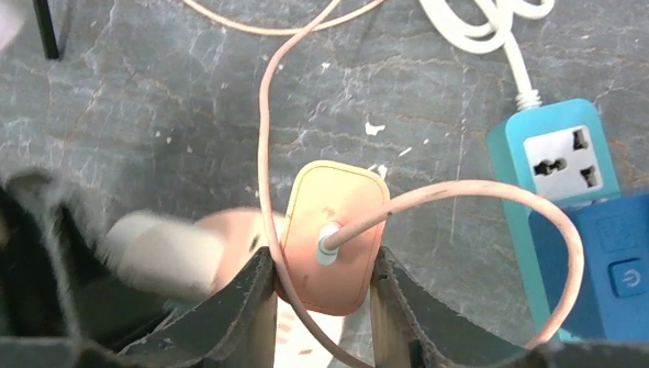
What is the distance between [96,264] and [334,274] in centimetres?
7.9

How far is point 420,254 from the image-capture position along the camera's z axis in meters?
0.265

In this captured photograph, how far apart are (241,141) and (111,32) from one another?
103 millimetres

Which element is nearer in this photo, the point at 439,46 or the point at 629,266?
the point at 629,266

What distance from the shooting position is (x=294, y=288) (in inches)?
5.18

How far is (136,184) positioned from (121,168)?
0.043 feet

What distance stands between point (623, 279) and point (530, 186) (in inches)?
2.92

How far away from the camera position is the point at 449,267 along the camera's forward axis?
263mm

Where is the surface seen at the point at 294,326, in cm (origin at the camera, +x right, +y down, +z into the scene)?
(-1.5, 7.1, 23.5)

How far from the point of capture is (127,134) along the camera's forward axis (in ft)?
0.915

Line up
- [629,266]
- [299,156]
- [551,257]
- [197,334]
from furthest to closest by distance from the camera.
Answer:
1. [299,156]
2. [551,257]
3. [629,266]
4. [197,334]

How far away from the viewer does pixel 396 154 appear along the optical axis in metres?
0.272

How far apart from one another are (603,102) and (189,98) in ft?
0.784

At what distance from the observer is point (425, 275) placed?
26.4 cm

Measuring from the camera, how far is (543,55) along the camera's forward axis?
0.902ft

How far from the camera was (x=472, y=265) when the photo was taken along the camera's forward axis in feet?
0.863

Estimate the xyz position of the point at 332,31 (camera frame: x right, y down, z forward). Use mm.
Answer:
(5, -89, 281)

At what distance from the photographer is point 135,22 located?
28.6cm

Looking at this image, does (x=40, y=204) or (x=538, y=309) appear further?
(x=538, y=309)

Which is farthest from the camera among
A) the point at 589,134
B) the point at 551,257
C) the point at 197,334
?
the point at 589,134

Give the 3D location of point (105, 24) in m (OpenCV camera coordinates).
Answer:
(-0.130, -0.095, 0.287)

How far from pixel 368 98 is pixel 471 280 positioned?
0.119 meters

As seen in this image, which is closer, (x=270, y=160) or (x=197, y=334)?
(x=197, y=334)
